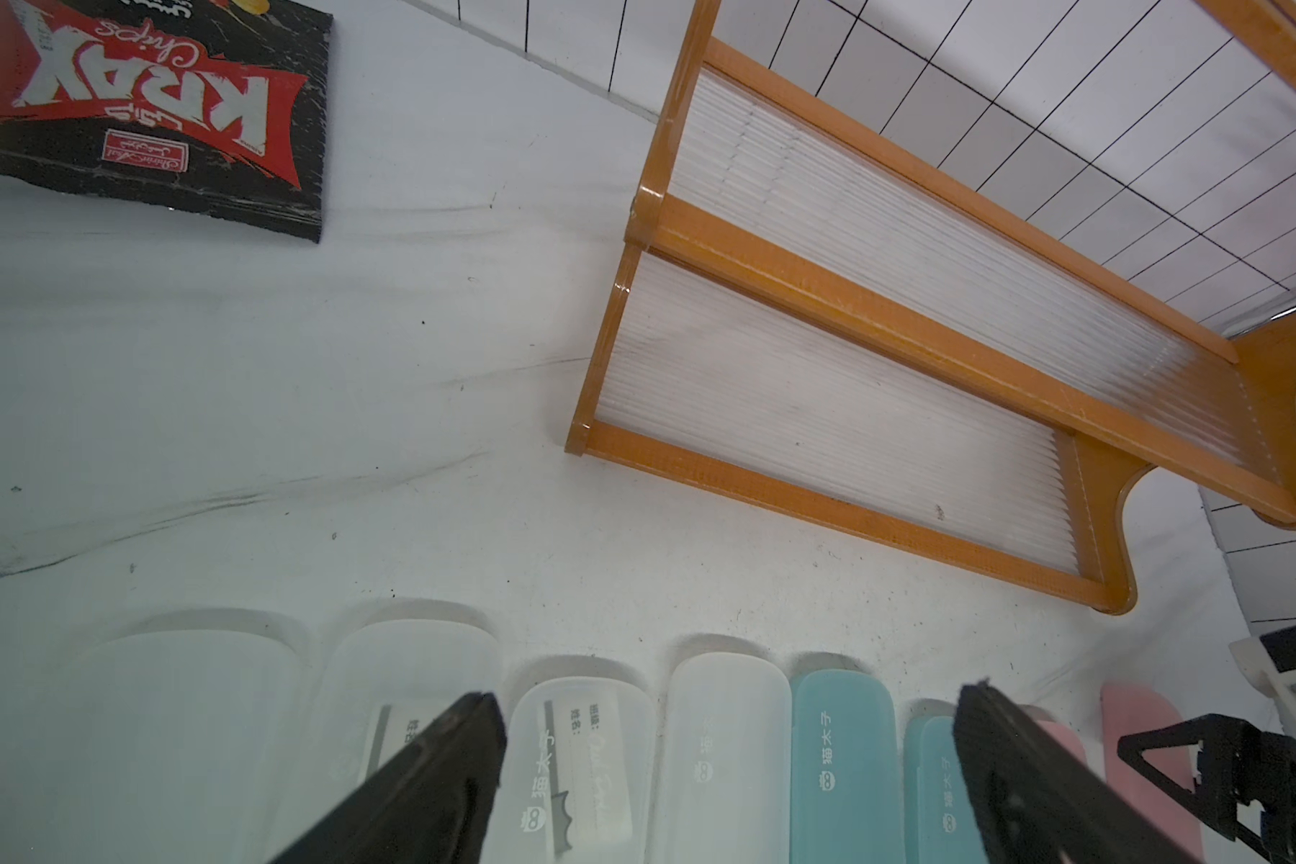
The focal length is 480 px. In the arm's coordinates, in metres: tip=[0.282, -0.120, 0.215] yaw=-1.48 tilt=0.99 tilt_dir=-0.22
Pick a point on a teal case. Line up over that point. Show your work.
Teal case: pixel (847, 772)
Spot straight below the gripper: (557, 691)
Error right in the image ~ 0.175 m
Error up in the image ~ -0.043 m
Image right, in the arm's axes = (cos(yaw), sin(yaw)) = (cos(-1.48), sin(-1.48)) = (0.091, -0.996)
Image up, in the arm's axes = (-sin(yaw), cos(yaw)) = (0.996, 0.091)
Move = error right * image right + error up * image up = 0.175 * (0.091, -0.996) + (-0.043) * (0.996, 0.091) = (-0.027, -0.178) m
Goal = tip + move = (0.282, -0.120) + (-0.027, -0.178) = (0.255, -0.298) m
Length of the move = sqrt((-0.027)**2 + (-0.178)**2) = 0.180 m
Lined up to begin with (within 0.02 m)? 0.180 >= 0.02, so no
